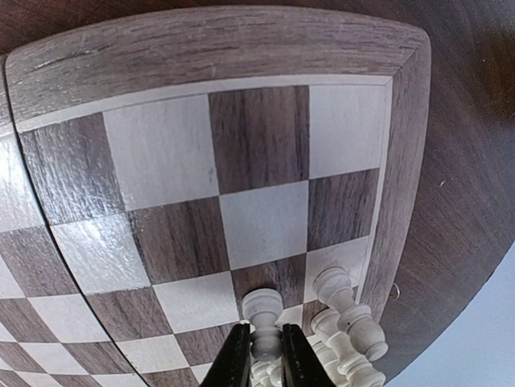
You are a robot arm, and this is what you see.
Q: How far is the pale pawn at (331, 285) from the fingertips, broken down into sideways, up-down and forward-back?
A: 2.7 centimetres to the right, 1.0 centimetres up and 1.8 centimetres forward.
